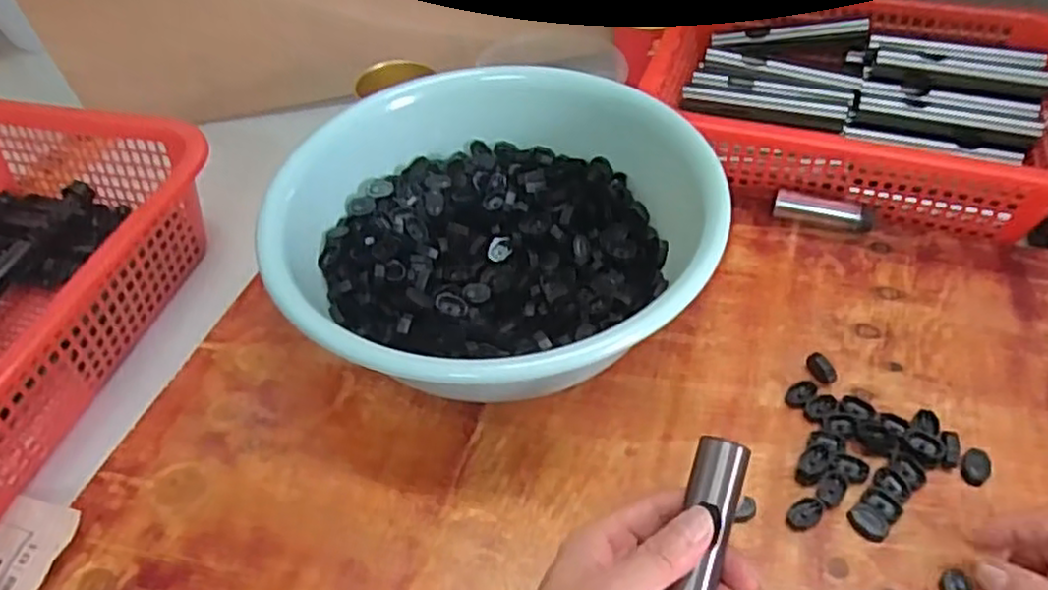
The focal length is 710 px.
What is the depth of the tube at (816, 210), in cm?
56.2
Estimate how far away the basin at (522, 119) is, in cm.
51.0
